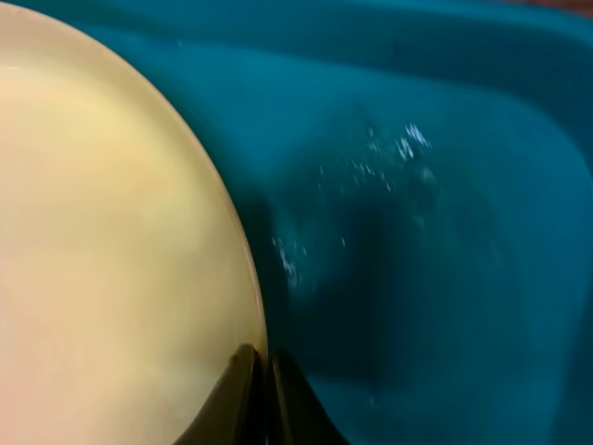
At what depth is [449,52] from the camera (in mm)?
105

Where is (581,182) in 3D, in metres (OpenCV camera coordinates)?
(0.070, -0.010, 0.105)

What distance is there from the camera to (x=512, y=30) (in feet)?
0.331

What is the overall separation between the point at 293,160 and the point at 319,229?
20 millimetres

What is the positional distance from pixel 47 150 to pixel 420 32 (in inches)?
4.23

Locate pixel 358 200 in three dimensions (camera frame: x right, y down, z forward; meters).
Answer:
(0.016, -0.006, 0.109)

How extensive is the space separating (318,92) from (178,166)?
4.3 centimetres

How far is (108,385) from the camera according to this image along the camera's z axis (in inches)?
4.26

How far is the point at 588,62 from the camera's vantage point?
100mm

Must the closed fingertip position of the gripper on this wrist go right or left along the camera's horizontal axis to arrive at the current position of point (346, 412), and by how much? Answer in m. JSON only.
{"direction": "right", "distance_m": 0.022}

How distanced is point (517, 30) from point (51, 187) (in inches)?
5.11

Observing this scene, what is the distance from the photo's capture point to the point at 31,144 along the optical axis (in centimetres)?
11.1

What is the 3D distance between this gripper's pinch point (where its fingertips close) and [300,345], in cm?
1.8

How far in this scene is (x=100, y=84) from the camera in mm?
109

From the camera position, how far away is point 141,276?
108mm

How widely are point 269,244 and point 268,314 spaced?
19 mm

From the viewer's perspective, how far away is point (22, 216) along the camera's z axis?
111 mm

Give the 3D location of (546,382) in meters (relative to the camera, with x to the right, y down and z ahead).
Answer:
(0.063, 0.040, 0.106)

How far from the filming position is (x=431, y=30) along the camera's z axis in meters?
0.103

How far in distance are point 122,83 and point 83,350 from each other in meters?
0.076

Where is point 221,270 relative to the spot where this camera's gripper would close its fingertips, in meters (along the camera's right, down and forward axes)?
(-0.011, -0.022, 0.010)
